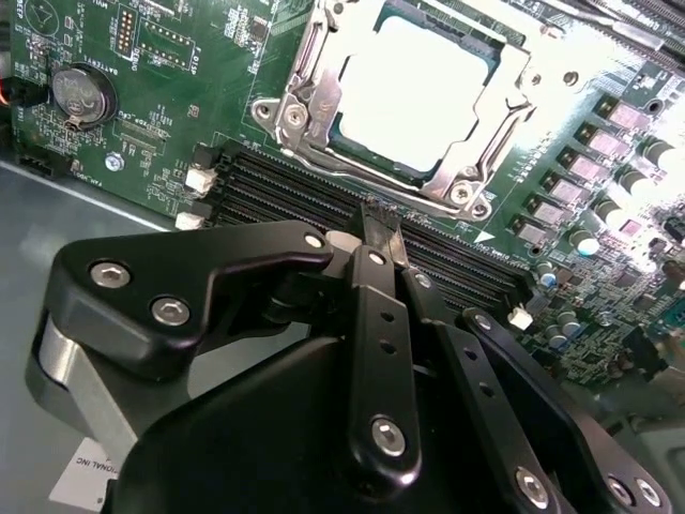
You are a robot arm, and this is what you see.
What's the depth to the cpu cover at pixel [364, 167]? The camera sees the cpu cover at pixel [364, 167] at a depth of 16.2cm.
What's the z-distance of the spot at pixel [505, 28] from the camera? Along the camera's viewing axis, the spot at pixel [505, 28] is 13.5cm out.
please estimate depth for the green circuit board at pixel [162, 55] Seen from the camera, the green circuit board at pixel [162, 55] lies at a depth of 15.3cm.
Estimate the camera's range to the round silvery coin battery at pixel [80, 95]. Looking through the camera, the round silvery coin battery at pixel [80, 95] is about 15.8cm away.
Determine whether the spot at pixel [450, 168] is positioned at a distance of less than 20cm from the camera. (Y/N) Y.
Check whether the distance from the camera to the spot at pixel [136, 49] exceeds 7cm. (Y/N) Y.
